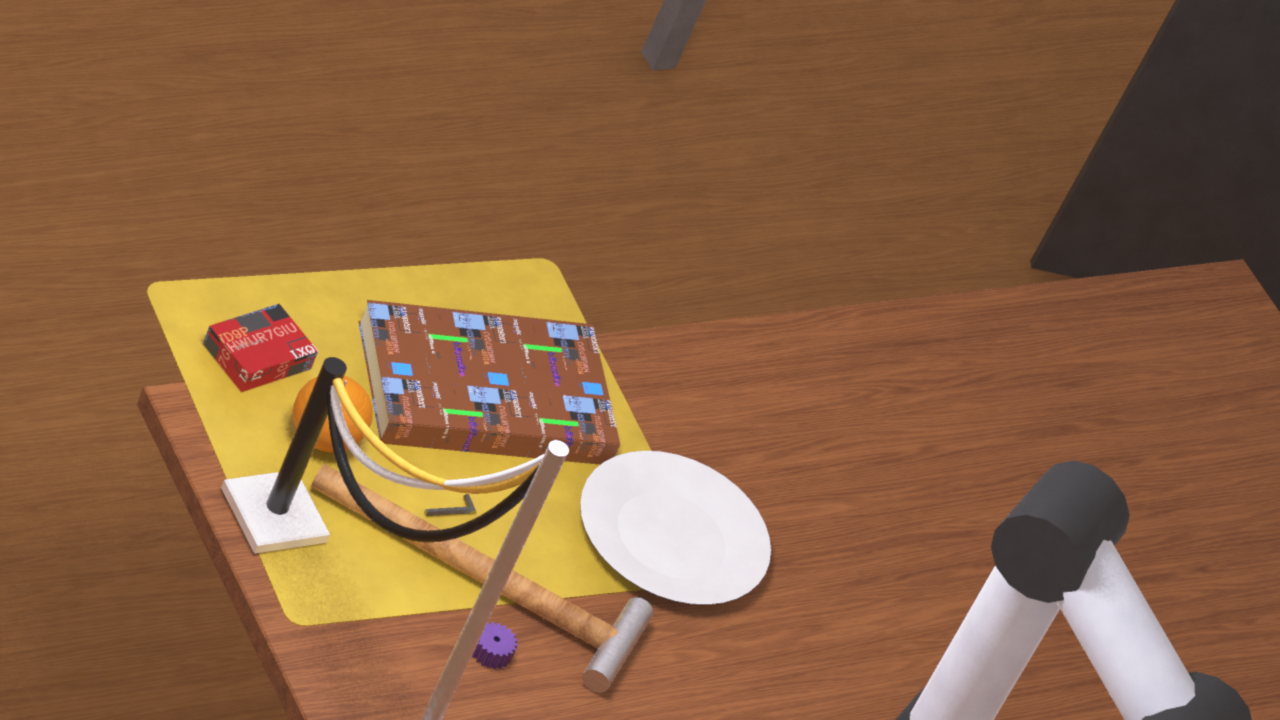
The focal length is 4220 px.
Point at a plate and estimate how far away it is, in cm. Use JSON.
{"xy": [675, 527], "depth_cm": 403.7}
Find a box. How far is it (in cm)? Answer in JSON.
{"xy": [260, 347], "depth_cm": 398.5}
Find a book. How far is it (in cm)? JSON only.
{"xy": [487, 382], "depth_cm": 405.0}
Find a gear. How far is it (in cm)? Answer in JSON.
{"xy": [495, 646], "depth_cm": 383.2}
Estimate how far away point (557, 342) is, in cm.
412.2
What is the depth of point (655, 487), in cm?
406.3
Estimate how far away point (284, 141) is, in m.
5.173
